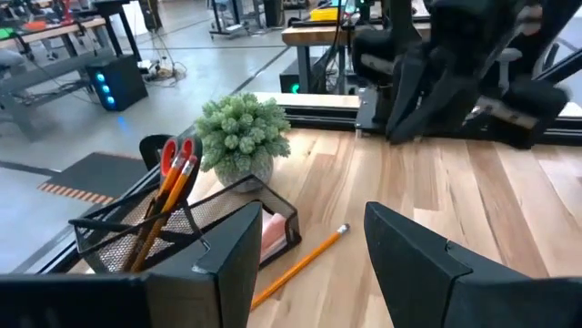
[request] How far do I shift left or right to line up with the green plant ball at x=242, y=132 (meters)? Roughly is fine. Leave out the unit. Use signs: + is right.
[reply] -0.08
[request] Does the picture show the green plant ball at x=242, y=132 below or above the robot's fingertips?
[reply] above
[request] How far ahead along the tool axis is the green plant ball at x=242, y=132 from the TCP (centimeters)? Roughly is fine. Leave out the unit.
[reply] 30
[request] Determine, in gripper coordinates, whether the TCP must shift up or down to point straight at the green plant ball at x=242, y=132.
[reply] down
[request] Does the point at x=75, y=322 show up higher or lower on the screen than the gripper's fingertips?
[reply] lower
